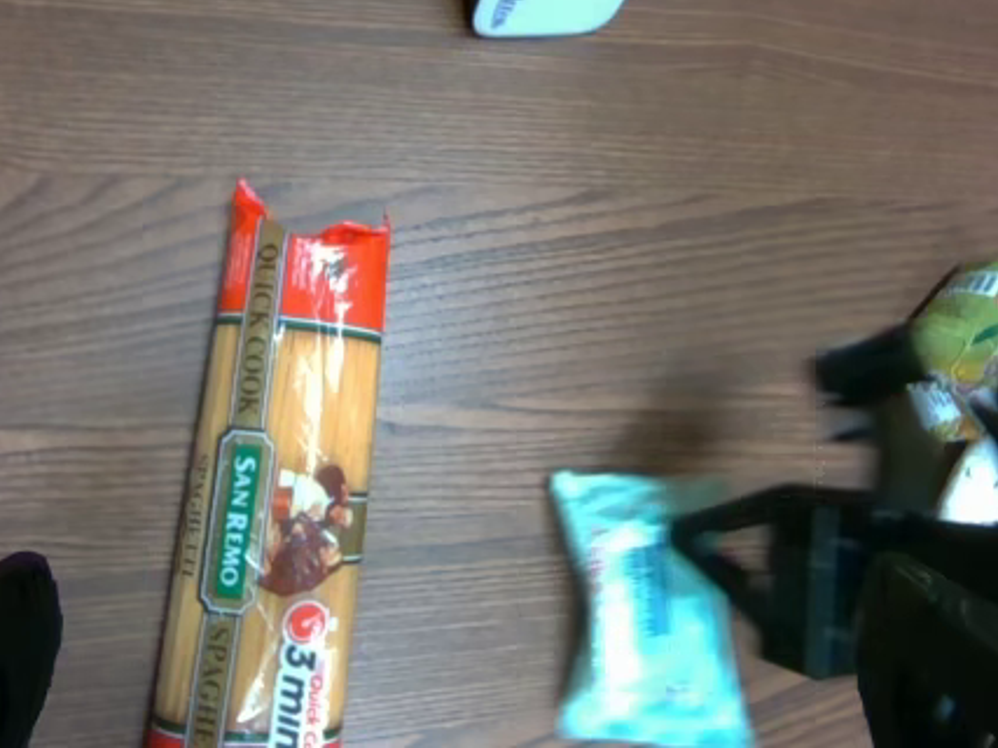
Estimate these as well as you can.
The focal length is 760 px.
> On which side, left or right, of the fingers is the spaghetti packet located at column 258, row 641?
left
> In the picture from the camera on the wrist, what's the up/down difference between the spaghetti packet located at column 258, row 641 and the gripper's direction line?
down 0.194 metres
